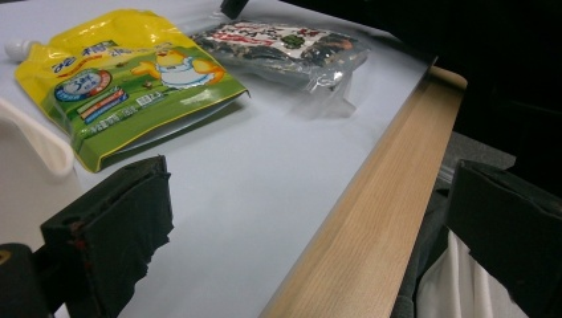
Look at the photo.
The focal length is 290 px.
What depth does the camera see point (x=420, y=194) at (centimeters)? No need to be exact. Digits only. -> 24
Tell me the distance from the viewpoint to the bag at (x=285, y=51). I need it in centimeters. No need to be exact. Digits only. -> 28
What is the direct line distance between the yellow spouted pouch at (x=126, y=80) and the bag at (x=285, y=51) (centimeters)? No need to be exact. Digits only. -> 15
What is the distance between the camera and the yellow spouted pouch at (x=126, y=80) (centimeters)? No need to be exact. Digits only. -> 23
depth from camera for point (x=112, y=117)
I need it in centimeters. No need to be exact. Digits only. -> 20
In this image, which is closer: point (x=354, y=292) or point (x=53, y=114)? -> point (x=354, y=292)
